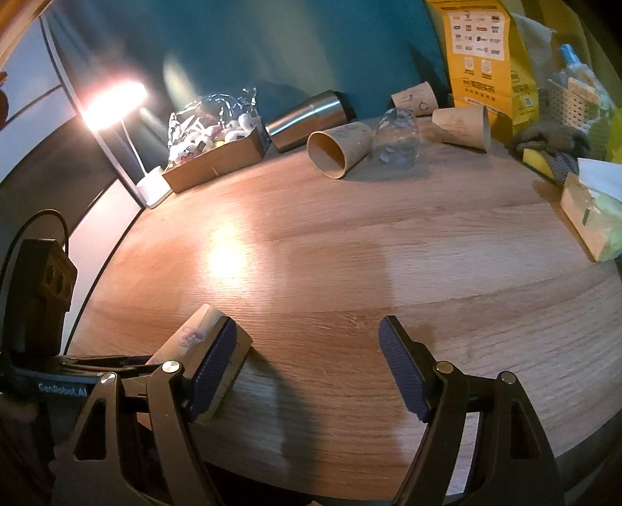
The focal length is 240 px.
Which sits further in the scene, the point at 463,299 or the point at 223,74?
the point at 223,74

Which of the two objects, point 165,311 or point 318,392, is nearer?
point 318,392

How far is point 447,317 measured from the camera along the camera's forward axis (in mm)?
153

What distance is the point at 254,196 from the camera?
1.196 feet

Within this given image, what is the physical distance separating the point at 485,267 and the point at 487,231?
1.77 inches

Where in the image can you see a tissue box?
[591, 218]

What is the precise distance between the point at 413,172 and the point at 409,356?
26.6 centimetres

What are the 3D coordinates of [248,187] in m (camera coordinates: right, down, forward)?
(-0.103, -0.117, 0.395)

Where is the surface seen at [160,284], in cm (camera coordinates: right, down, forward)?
(-21.6, 4.3, 30.0)

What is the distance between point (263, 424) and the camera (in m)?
0.14

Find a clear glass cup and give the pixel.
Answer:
(397,139)

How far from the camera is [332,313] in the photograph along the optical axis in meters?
0.19

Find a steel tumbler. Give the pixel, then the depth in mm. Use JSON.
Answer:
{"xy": [306, 118], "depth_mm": 395}

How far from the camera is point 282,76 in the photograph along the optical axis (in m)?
0.41

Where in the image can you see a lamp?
(116, 97)

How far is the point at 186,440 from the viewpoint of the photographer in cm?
4.3

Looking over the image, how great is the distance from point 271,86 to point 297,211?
35.7cm

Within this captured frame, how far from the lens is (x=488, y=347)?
124 mm

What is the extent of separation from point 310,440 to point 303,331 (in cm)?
8.9

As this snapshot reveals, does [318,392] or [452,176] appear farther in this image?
[452,176]

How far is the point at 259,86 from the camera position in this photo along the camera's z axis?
17.12 inches

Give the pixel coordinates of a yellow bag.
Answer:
(490, 58)
